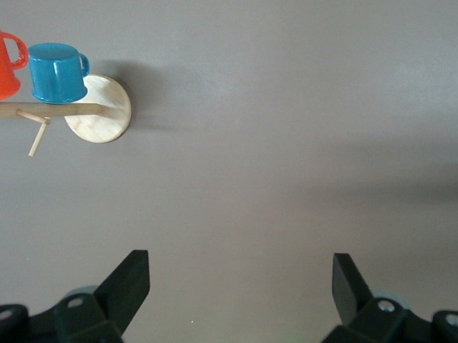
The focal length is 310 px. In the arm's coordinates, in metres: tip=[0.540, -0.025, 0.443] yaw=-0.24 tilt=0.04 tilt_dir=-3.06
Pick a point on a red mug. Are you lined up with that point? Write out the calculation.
Red mug: at (10, 84)
Where the gripper would land: (264, 161)
Gap right in the image ≈ -0.281 m
Gap up in the image ≈ 0.125 m
Image right, in the arm's axes = (cos(yaw), sin(yaw)) = (cos(-0.24), sin(-0.24)) = (0.971, -0.238)
Image up, in the arm's axes = (-sin(yaw), cos(yaw)) = (0.238, 0.971)
Move = gap right × image right + gap up × image up = -0.281 × (0.971, -0.238) + 0.125 × (0.238, 0.971) = (-0.243, 0.188) m
Goal = tip + move = (0.540, -0.025) + (-0.243, 0.188) = (0.297, 0.163) m
Distance to move = √((-0.243)² + 0.188²) = 0.307 m
Lined up (within 0.02 m)? 0.307 ≥ 0.02, so no
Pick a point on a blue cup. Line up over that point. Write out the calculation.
Blue cup: at (58, 66)
Where the gripper would land: (264, 161)
Gap right in the image ≈ -0.287 m
Gap up in the image ≈ 0.162 m
Image right, in the arm's axes = (cos(yaw), sin(yaw)) = (cos(-0.24), sin(-0.24)) = (0.971, -0.238)
Image up, in the arm's axes = (-sin(yaw), cos(yaw)) = (0.238, 0.971)
Move = gap right × image right + gap up × image up = -0.287 × (0.971, -0.238) + 0.162 × (0.238, 0.971) = (-0.240, 0.226) m
Goal = tip + move = (0.540, -0.025) + (-0.240, 0.226) = (0.300, 0.201) m
Distance to move = √((-0.240)² + 0.226²) = 0.330 m
Lined up before moving (within 0.02 m)? 0.330 ≥ 0.02, so no
